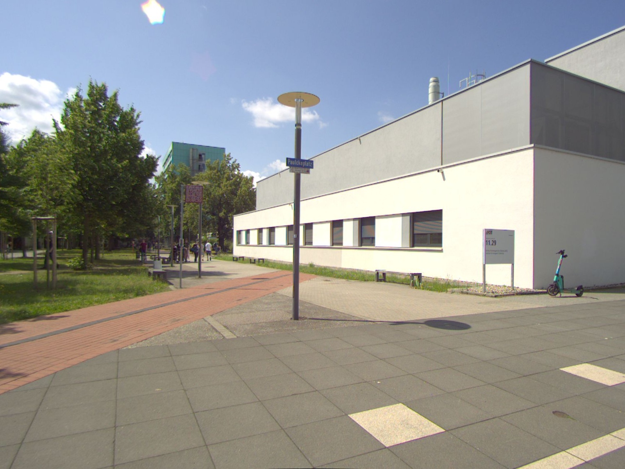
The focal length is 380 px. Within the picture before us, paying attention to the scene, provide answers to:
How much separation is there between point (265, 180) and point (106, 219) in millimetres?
21143

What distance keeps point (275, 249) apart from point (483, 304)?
78.7 ft

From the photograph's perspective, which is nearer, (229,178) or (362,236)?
(362,236)

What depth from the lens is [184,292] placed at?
10.7 meters

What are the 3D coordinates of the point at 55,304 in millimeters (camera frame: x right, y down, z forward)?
(-5308, 1393, 7984)

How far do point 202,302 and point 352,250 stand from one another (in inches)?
514

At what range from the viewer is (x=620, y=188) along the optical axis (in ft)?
47.3

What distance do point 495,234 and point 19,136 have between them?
2009 centimetres

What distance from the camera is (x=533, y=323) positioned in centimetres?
702

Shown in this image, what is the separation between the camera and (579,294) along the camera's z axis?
1067 centimetres

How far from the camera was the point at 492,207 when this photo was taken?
13266mm

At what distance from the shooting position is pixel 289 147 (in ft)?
22.8

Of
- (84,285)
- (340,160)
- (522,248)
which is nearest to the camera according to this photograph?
(84,285)

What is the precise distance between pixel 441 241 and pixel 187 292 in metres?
9.87

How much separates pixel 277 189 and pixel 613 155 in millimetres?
26544

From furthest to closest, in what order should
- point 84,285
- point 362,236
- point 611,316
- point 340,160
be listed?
point 340,160, point 362,236, point 84,285, point 611,316

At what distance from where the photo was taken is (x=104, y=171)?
17332 millimetres

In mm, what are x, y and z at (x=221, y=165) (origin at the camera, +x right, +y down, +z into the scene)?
(-14639, -10620, 62254)

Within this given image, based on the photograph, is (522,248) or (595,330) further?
(522,248)

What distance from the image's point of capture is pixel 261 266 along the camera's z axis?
944 inches

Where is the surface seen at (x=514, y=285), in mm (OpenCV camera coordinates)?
(6528, 1583, 12363)

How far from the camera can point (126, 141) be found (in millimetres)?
18582
